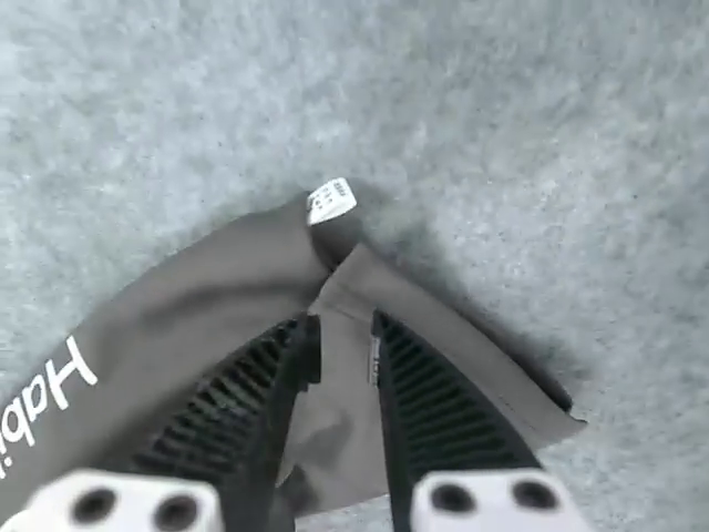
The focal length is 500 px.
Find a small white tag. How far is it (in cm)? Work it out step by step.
Position in the image: (334, 198)
Endpoints: (308, 211), (350, 190)
Apparent size = sqrt((350 - 308)^2 + (211 - 190)^2) = 47 px
True size: about 1.5 cm
Depth = focal length * true size / apparent size = 500 * 1.5 / 47 = 16.0 cm
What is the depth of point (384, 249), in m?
0.158
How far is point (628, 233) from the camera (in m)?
0.152
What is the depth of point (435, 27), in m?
0.130
